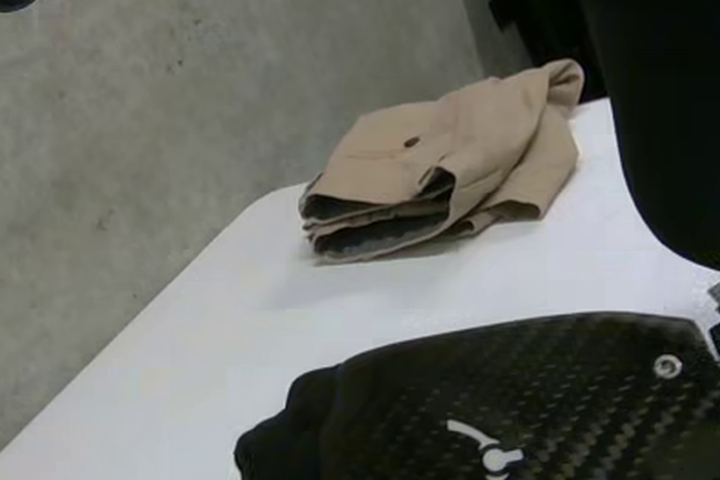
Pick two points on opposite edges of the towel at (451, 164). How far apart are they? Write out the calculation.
Real size ≈ 23.5 cm
Endpoints: (300, 203), (569, 134)
Size in pixels = √((569 - 300)² + (203 - 134)²) = 278 px
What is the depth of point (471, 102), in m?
0.651
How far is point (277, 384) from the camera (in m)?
0.509
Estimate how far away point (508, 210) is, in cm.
56.3
